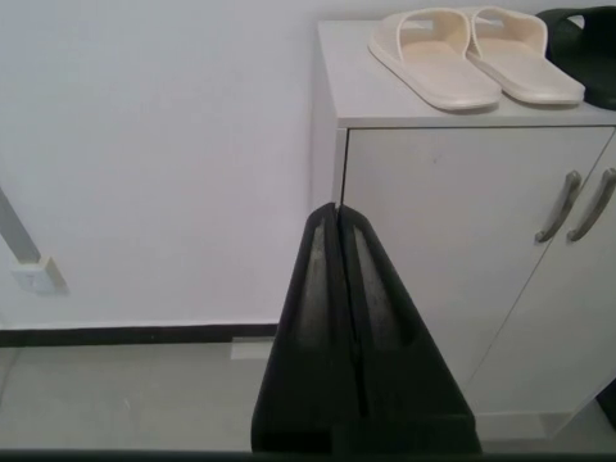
- how much deeper in the frame is the spot at pixel (235, 365) than the spot at pixel (35, 57)
Answer in cm. No need to be exact.
- 38 centimetres
- What's the camera's distance to the spot at pixel (126, 207)? Answer in cm. No need to be exact.
- 67 centimetres
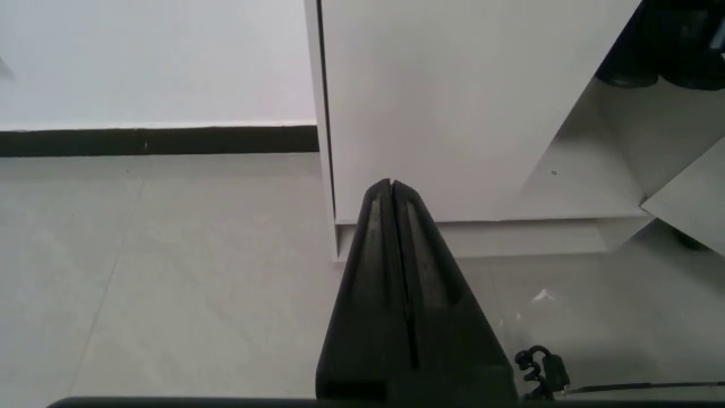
- how much deeper in the frame is the spot at pixel (499, 263) than the spot at pixel (417, 48)
Answer in cm. No need to be exact.
- 31 centimetres
- What's the camera's distance to the spot at pixel (577, 269)? Answer in cm. No need to be exact.
- 58 centimetres
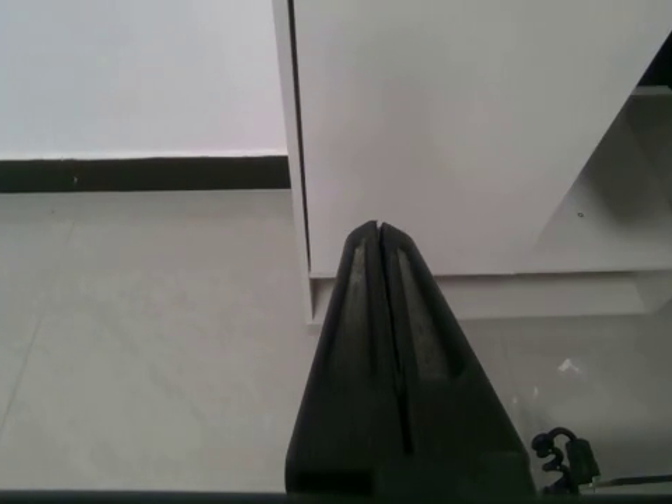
- What's the camera's distance to the spot at pixel (483, 28)? Answer in cm. No need to be exact.
- 26 centimetres
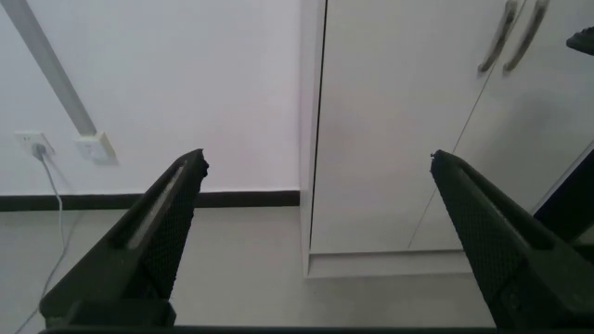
- What's the camera's distance to the spot at pixel (347, 237)? Answer in cm. No need to be exact.
- 61 centimetres
